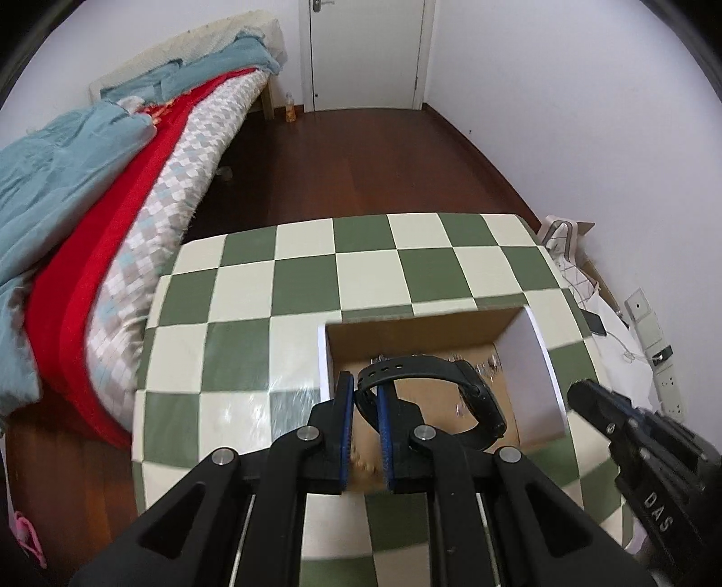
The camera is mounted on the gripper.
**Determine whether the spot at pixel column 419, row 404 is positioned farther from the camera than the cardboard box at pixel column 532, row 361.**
Yes

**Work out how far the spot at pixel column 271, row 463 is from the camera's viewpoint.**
6.3 centimeters

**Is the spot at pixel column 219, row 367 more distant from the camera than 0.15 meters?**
Yes

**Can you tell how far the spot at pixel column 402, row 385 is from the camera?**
24.2 centimeters

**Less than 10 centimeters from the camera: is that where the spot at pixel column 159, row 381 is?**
No

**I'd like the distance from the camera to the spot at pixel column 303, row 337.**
26.6 centimeters

